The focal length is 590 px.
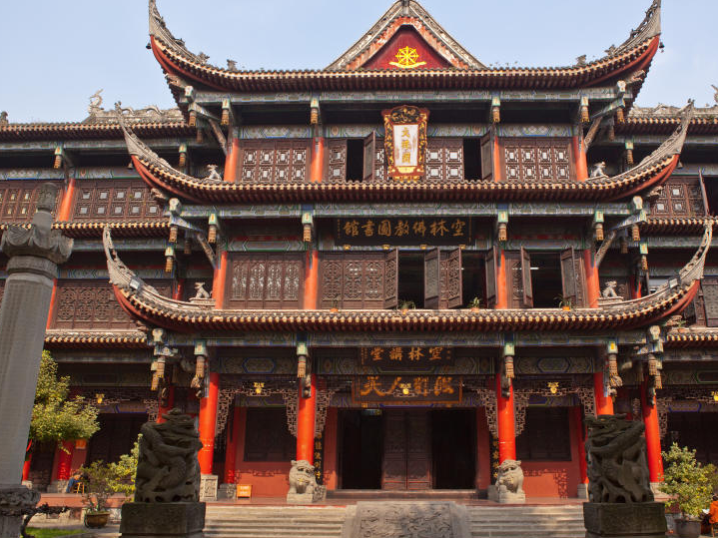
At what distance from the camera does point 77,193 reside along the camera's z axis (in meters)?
20.9

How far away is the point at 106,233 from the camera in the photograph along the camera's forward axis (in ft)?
51.7

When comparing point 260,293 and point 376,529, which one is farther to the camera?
point 260,293

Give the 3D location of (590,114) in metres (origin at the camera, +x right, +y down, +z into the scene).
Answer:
(7.19, -4.81, 17.83)

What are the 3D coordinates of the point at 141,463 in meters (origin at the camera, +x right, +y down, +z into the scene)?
(-2.30, 2.06, 6.54)

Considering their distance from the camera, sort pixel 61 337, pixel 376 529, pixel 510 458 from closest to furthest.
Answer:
1. pixel 376 529
2. pixel 510 458
3. pixel 61 337

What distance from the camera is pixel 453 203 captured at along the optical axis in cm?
1688

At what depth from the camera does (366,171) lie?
59.5ft

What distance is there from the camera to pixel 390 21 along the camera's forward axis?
19.6 m

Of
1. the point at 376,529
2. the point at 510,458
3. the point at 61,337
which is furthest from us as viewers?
the point at 61,337

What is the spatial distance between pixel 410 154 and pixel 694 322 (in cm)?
1002

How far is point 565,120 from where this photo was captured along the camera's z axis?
18.2 meters

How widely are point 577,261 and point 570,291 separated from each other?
1003mm

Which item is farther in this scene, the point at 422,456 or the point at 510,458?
the point at 422,456

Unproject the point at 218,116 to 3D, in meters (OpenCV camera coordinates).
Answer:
(-4.40, -4.82, 18.90)

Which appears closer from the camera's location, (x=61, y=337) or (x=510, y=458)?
(x=510, y=458)

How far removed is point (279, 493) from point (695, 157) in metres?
17.1

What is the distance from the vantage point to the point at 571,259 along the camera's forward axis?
16.3m

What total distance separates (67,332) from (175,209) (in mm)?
4903

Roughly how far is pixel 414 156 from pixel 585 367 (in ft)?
26.0

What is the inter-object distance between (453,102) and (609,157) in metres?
5.81

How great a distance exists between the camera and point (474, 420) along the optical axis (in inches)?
691

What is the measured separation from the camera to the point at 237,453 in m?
17.8
